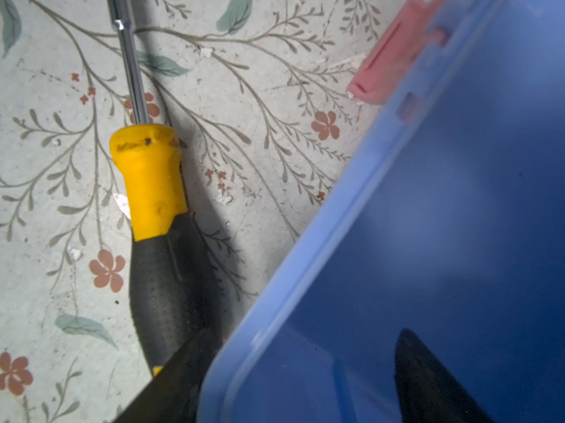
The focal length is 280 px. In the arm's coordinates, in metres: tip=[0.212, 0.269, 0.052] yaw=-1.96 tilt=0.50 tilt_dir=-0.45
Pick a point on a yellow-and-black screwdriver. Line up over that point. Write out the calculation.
Yellow-and-black screwdriver: at (152, 183)
Going straight down, the gripper lands at: (298, 299)
Offset right in the image ~ -0.059 m
Offset up in the image ~ 0.051 m
Image right, in the arm's axes = (cos(yaw), sin(yaw)) = (cos(-1.96), sin(-1.96)) = (-0.379, -0.925)
Image up, in the arm's axes = (-sin(yaw), cos(yaw)) = (0.925, -0.379)
Move = offset right * image right + offset up * image up = -0.059 * (-0.379, -0.925) + 0.051 * (0.925, -0.379) = (0.070, 0.035) m
Target = tip + move = (0.212, 0.269) + (0.070, 0.035) = (0.282, 0.304) m
Length of the move = sqrt(0.070**2 + 0.035**2) = 0.078 m
Lined up before the move (within 0.02 m)? 0.078 >= 0.02, so no
